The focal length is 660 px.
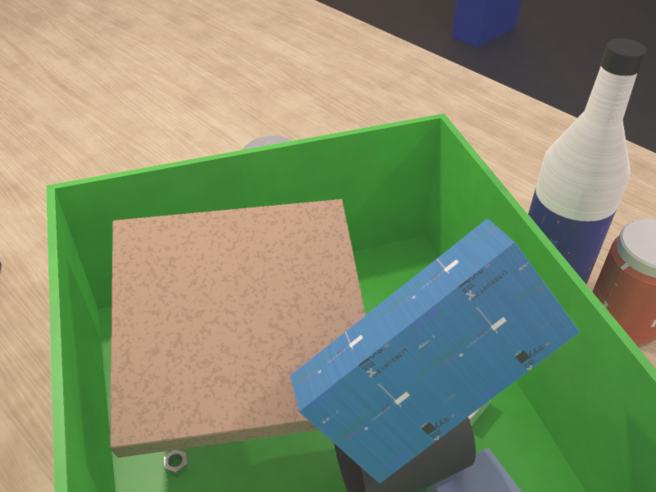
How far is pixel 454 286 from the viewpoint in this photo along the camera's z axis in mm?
406

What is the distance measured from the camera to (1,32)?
47.13 inches

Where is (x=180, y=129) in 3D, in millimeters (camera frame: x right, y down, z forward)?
(-217, -172, 974)

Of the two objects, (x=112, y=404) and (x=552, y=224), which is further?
(x=552, y=224)

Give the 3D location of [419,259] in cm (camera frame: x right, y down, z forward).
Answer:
(10.7, 1.6, 77.5)

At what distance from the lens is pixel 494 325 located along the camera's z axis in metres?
0.422

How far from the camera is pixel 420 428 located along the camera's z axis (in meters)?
0.444

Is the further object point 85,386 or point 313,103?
point 313,103

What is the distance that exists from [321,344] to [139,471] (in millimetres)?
215

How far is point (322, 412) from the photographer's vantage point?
0.422 meters

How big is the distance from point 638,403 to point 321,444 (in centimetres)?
27.0

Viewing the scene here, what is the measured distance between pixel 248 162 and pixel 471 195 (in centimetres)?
22.4

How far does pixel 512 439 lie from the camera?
0.606 metres

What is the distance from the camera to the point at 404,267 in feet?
2.509

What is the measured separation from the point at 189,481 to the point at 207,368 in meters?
0.144

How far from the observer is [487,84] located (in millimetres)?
1072

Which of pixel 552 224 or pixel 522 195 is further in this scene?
pixel 522 195
